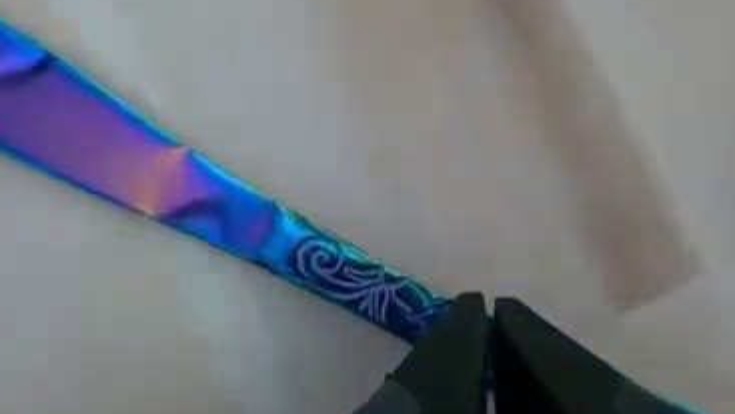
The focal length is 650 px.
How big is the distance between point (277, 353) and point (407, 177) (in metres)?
0.036

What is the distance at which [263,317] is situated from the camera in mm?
109

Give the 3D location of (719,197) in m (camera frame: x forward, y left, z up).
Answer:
(0.115, -0.065, 0.002)

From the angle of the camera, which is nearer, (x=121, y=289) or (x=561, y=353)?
(x=561, y=353)

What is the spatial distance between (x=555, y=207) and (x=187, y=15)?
0.235 feet

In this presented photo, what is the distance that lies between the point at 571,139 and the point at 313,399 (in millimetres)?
64

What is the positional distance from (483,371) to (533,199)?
0.144 ft

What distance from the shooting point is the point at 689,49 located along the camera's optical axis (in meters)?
0.119

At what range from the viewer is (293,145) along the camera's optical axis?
0.112 m

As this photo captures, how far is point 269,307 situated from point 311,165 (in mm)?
25

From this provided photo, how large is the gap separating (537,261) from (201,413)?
0.200ft

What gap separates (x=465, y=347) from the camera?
8.3cm

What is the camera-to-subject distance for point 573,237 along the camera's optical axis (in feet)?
0.368

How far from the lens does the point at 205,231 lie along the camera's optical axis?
10.9 centimetres

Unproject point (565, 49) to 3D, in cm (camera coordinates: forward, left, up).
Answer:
(11.7, -3.7, 2.9)

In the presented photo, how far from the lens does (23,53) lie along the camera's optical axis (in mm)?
112

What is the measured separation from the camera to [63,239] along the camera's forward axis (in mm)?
109

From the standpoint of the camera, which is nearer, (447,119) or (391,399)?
(391,399)

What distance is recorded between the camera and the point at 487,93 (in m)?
0.115

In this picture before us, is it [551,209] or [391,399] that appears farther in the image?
[551,209]

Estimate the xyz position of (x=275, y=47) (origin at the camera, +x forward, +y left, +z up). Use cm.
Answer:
(11.4, 1.6, 2.8)
